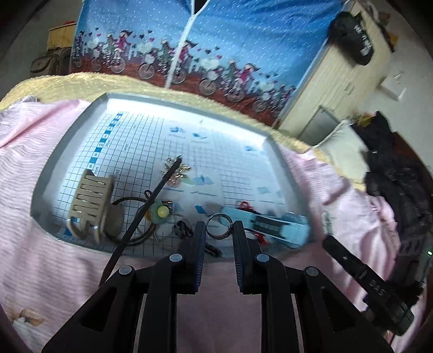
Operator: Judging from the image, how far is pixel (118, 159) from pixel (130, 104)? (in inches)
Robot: 5.0 inches
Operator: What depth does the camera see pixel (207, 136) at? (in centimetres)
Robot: 29.2 centimetres
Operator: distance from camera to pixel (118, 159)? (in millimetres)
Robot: 184 millimetres
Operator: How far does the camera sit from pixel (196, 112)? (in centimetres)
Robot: 28.7 centimetres
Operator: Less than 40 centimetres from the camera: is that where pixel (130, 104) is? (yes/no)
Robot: yes
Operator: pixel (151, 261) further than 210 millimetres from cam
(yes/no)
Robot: no
